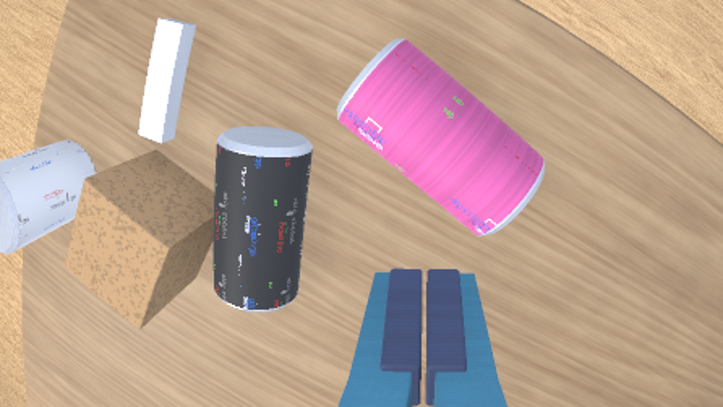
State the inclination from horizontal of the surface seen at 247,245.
Approx. 10°
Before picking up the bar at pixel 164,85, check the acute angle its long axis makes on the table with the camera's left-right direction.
Approx. 74°
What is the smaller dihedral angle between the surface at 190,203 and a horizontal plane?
Approx. 90°
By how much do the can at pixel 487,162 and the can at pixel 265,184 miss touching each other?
Approx. 3.0 centimetres
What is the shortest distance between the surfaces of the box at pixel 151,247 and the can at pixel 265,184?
Approx. 0.7 centimetres
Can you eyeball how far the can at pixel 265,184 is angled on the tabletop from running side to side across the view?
Approx. 82°
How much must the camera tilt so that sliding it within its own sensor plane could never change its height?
Approx. 23°
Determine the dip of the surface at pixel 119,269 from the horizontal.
Approx. 0°
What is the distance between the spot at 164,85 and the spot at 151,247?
Approx. 12.6 centimetres
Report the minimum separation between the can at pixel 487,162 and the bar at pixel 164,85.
Approx. 13.9 centimetres
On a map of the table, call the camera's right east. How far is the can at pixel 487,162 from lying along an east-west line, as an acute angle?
Approx. 38°
